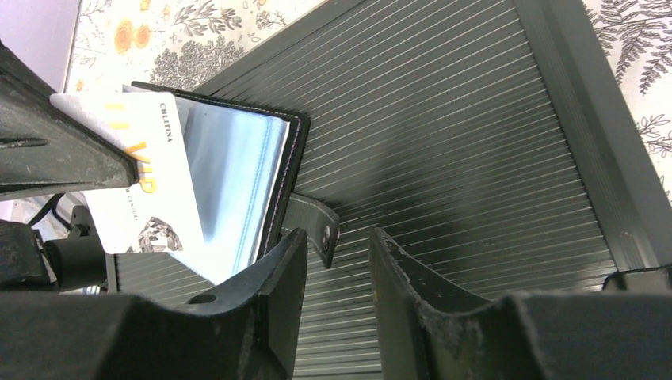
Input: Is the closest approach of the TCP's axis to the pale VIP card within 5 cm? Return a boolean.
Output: False
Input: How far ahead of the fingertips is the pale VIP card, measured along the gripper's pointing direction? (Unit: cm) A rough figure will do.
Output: Approximately 2 cm
